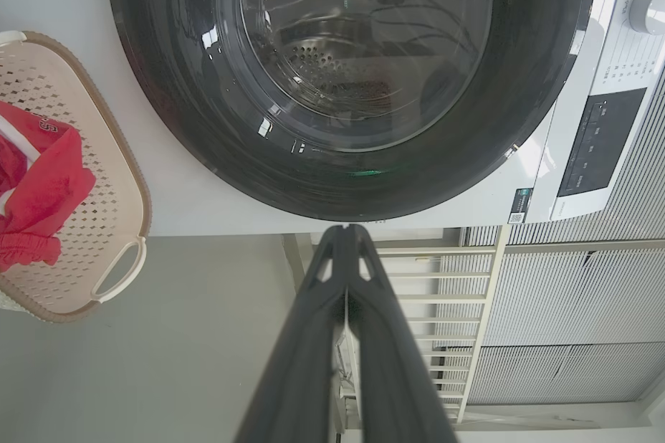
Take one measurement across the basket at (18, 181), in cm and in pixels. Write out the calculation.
True size ≈ 27.7 cm
Opposite edges: (18, 31), (18, 310)
Apparent size = 310 - 31 = 279 px
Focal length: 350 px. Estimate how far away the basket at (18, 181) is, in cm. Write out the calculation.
Distance from the camera = focal length · true size / apparent size = 350 · 27.7 / 279 = 34.7 cm
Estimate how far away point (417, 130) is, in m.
0.444
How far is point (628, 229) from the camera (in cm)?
172.0
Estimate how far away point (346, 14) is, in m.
0.413
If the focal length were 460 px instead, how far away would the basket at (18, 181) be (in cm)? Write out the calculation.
Distance from the camera = focal length · true size / apparent size = 460 · 27.7 / 279 = 45.7 cm
